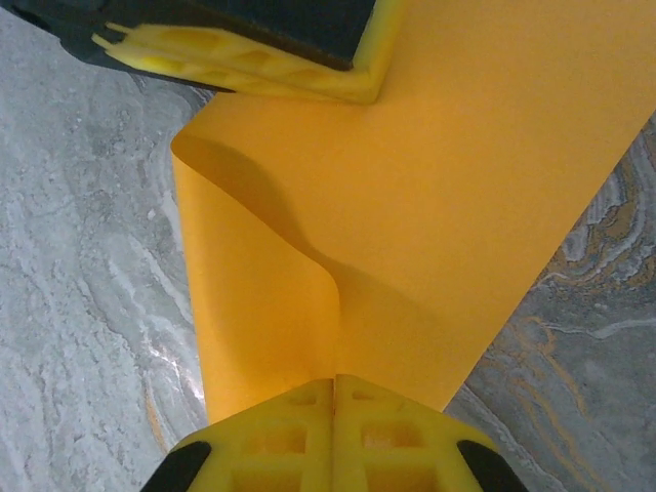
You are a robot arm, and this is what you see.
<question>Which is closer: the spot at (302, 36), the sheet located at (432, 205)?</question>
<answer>The spot at (302, 36) is in front.</answer>
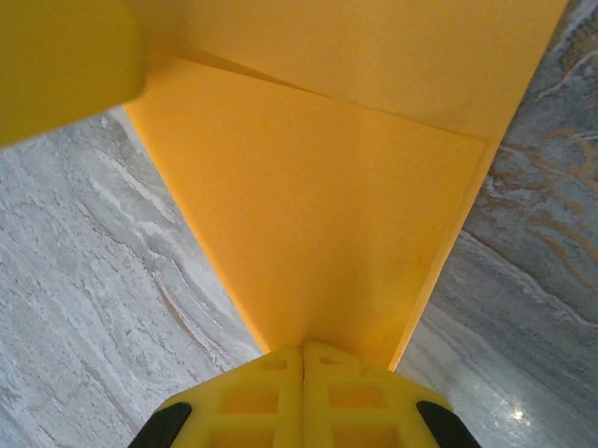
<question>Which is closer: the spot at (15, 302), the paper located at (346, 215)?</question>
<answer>The paper located at (346, 215) is in front.</answer>
